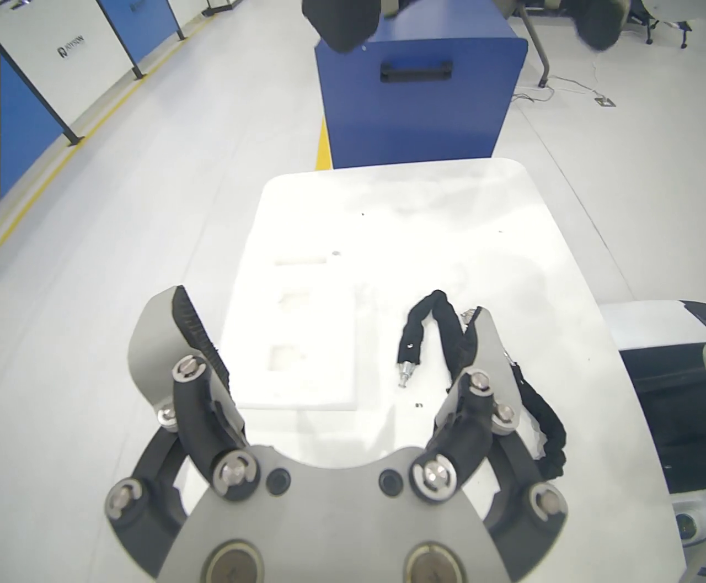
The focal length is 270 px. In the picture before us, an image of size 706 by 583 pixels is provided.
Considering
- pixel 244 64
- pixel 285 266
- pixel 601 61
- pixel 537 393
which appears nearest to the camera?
pixel 537 393

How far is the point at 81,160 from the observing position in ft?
7.00

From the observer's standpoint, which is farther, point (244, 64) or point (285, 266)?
point (244, 64)

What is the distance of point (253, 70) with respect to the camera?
2532mm

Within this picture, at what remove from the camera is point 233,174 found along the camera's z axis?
66.57 inches

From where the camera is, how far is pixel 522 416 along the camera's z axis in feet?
1.06

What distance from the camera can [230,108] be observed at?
2178 millimetres

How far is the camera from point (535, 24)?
2.48m

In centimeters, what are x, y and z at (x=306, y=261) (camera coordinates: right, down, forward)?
(-5.5, -6.1, 46.3)

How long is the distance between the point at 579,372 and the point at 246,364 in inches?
18.11

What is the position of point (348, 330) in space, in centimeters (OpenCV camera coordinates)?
(1.5, 5.0, 37.9)

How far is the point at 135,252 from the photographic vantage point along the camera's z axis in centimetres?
144.7

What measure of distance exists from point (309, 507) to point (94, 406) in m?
1.47

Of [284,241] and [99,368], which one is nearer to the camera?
[284,241]

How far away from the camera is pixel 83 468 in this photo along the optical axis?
0.91m

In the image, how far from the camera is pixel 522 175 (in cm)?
55.2

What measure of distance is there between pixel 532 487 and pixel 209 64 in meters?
4.14

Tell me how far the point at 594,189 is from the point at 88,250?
9.450 feet

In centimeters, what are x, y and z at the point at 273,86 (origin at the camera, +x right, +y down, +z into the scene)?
(-57.8, -186.7, 227.9)

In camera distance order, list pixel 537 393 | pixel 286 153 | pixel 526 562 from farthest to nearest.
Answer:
1. pixel 286 153
2. pixel 537 393
3. pixel 526 562

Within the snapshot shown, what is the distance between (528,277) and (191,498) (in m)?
0.59

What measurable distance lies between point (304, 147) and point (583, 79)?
7.403 feet

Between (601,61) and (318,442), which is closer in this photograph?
(318,442)
